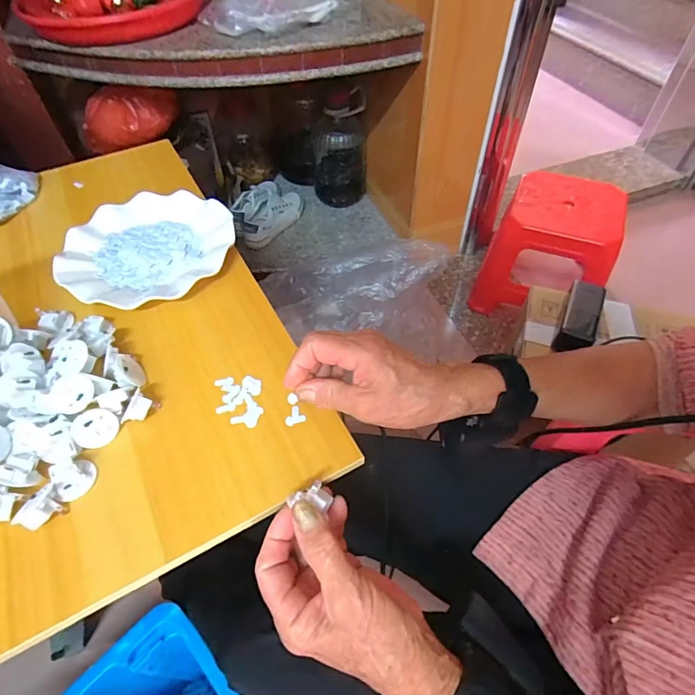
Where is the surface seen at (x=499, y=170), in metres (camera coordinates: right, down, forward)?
(0.422, -0.491, 1.201)

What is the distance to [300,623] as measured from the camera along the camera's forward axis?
0.886 feet

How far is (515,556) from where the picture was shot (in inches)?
16.49

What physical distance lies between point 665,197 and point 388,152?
915mm

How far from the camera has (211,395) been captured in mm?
385

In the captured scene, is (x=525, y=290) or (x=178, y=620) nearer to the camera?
(x=178, y=620)

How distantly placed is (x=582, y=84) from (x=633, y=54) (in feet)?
0.603

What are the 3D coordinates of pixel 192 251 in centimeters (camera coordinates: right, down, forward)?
(-17.7, -11.0, 49.7)

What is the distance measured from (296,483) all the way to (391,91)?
1.186 metres

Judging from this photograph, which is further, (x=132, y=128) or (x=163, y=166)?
(x=132, y=128)

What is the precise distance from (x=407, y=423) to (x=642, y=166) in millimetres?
1626

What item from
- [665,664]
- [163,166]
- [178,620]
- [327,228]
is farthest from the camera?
[327,228]

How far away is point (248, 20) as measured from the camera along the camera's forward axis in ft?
2.599

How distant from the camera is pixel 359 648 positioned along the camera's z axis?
256mm

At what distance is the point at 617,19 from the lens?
1718 mm

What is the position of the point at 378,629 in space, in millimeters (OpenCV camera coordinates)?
(18, 166, 258)

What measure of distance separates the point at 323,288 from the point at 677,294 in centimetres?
104.2

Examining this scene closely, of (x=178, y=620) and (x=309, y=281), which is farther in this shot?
(x=309, y=281)

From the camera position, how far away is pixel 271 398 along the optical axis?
382 mm

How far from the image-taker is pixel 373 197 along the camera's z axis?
1346 millimetres

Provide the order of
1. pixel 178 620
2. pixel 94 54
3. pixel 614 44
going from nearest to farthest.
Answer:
pixel 178 620 < pixel 94 54 < pixel 614 44

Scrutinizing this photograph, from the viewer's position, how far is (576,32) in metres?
1.724

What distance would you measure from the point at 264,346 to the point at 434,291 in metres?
0.871
